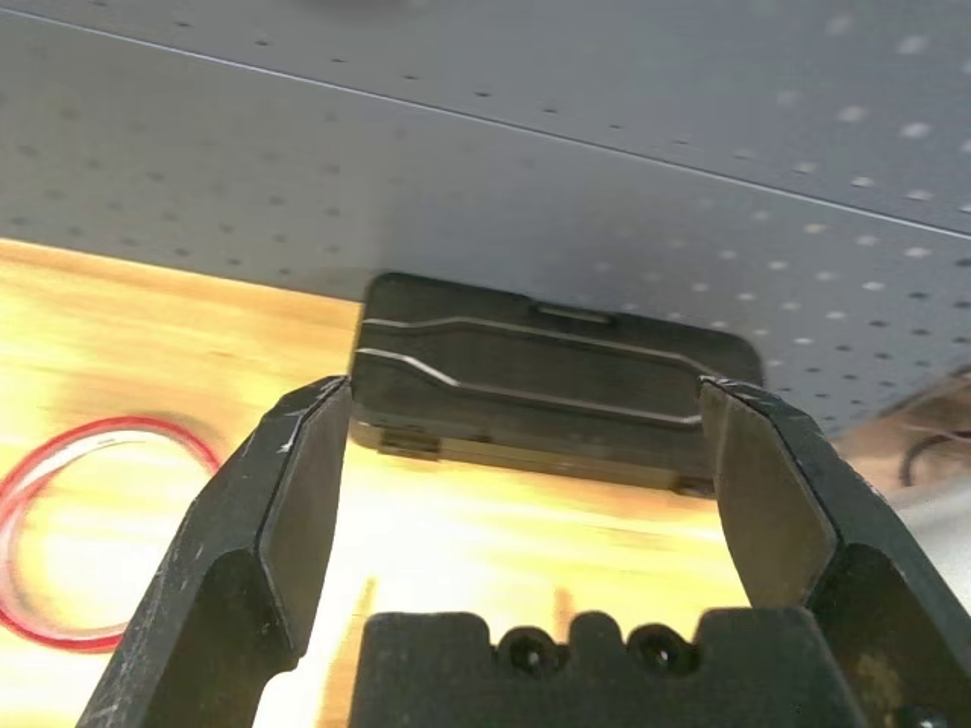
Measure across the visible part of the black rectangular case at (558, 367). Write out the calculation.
Real size: about 8.0 cm
Opposite edges: (540, 471), (569, 307)
Size in the image = sqrt((569 - 540)^2 + (471 - 307)^2) = 167 px
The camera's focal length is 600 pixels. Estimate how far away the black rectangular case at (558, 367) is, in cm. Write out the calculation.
Distance = focal length * real size / size in the image = 600 * 8.0 / 167 = 28.7 cm
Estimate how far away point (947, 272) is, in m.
0.26
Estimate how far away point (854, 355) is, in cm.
32.1
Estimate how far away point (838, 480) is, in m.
0.09
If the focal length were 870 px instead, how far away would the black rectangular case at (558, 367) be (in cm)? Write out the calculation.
Distance = focal length * real size / size in the image = 870 * 8.0 / 167 = 41.7 cm
